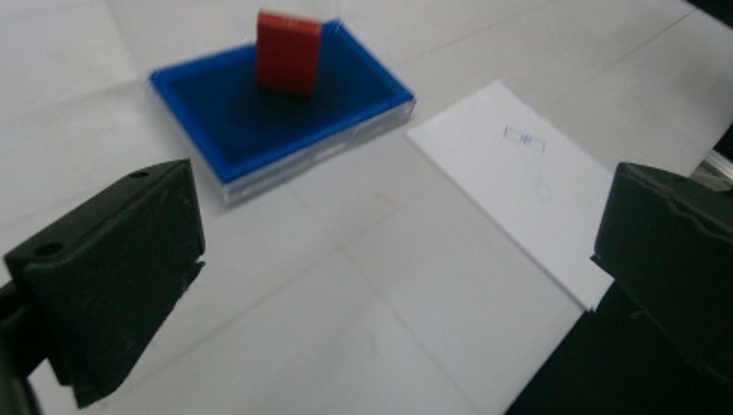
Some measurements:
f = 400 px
The surface at (x=95, y=188) sits 195 mm from the camera.
distance from the surface at (x=256, y=182) to the surface at (x=285, y=347) is roughly 85 mm
When the surface at (x=726, y=73) and the surface at (x=285, y=347) are compared by camera distance, the farther is the surface at (x=726, y=73).
The depth of the surface at (x=256, y=182) is 210 mm.
